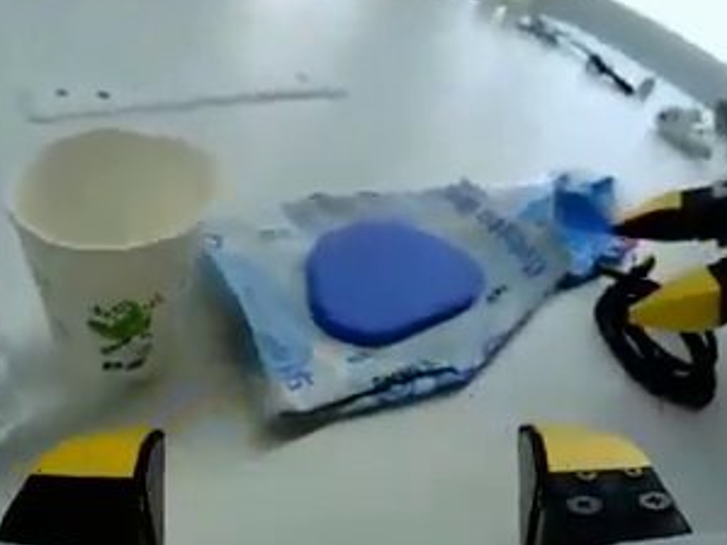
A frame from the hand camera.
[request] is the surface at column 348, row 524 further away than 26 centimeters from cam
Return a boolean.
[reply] False
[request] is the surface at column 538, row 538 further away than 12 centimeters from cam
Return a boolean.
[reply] False
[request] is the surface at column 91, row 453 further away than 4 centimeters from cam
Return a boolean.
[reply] True
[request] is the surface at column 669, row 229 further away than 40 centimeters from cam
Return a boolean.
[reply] False
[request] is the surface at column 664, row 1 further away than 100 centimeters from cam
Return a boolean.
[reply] True
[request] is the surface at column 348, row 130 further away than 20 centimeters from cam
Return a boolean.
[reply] True
